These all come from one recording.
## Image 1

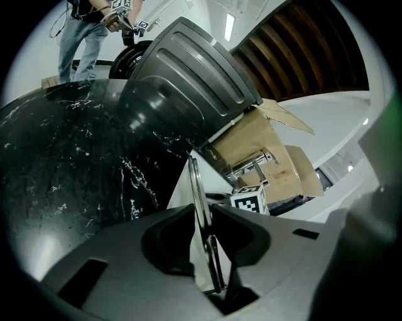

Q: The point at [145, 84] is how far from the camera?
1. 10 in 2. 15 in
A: 1
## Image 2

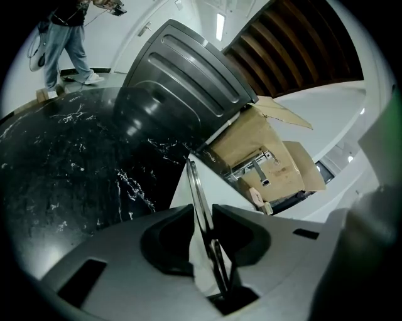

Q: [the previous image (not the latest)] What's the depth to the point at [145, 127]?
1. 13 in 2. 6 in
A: 2
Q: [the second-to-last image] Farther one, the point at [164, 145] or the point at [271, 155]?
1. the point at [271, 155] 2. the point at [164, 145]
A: 1
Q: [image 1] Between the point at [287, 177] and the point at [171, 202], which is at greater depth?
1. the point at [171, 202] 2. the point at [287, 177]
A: 2
